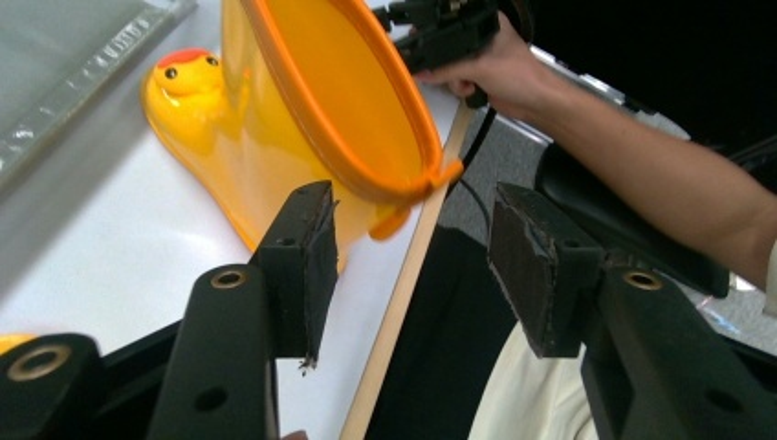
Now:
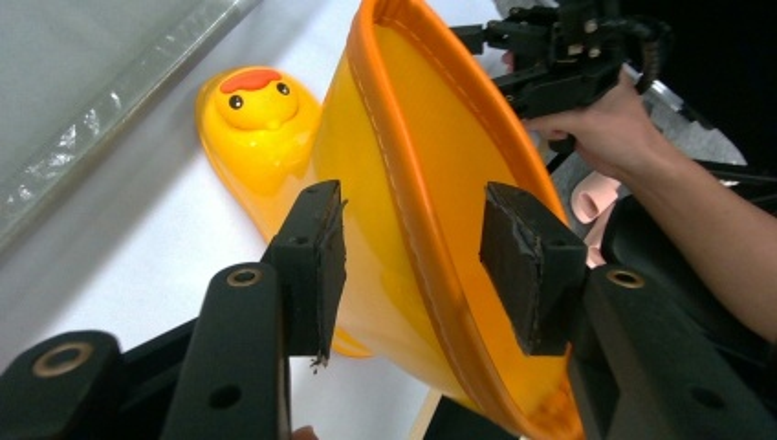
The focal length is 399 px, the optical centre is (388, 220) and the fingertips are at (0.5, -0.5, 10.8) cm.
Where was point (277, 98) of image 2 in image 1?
[207, 68]
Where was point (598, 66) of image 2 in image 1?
[475, 14]
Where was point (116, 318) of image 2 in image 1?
[81, 275]
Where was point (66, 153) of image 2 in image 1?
[25, 136]
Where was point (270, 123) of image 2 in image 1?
[202, 88]
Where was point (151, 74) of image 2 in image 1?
[99, 70]
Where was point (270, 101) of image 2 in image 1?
[200, 70]
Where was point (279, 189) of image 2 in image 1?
[213, 147]
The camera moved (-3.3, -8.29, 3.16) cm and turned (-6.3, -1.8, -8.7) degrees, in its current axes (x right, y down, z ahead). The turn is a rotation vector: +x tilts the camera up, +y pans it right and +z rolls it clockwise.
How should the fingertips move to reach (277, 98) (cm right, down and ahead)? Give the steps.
In image 1: (207, 68)
Lens distortion: small
Corrected for the turn = (207, 68) rotated by (6.3, 1.8, 8.7) degrees = (242, -8)
Parallax in y = -8 - 98 = -106 px
Pixels from centre = -8 - 220 = -228 px
Depth = (focal length * move down - pixels from centre * move ahead) / parallax = (399 * (-8.29) - (-228) * 3.16) / (-106) = (-3307.71 - (-720.48)) / (-106) = -2587.23 / (-106) = 24.4 cm
Right of the camera = (x - centre x) * depth / focal length = (277 - 388) * 24.4 / 399 = -6.8 cm
Down from the camera = (y - centre y) * depth / focal length = (98 - 220) * 24.4 / 399 = -7.5 cm
Offset = (right, down, depth) - fingertips = (-6.8, -7.5, 24.4) - (0.5, -0.5, 10.8) = (-7.3, -7.0, 13.6) cm
Between the fingers? no
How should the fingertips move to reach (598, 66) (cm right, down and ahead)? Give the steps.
In image 1: (475, 14)
Lens distortion: small
Corrected for the turn = (475, 14) rotated by (6.3, 1.8, 8.7) degrees = (530, -29)
Parallax in y = -29 - 66 = -95 px
Pixels from centre = -29 - 220 = -249 px
Depth = (focal length * move down - pixels from centre * move ahead) / parallax = (399 * (-8.29) - (-249) * 3.16) / (-95) = (-3307.71 - (-786.84)) / (-95) = -2520.87 / (-95) = 26.5 cm
Right of the camera ≈ 14.1 cm
Down from the camera ≈ -10.3 cm
Offset = (right, down, depth) - fingertips = (14.1, -10.3, 26.5) - (0.5, -0.5, 10.8) = (13.6, -9.8, 15.7) cm
Between the fingers? no
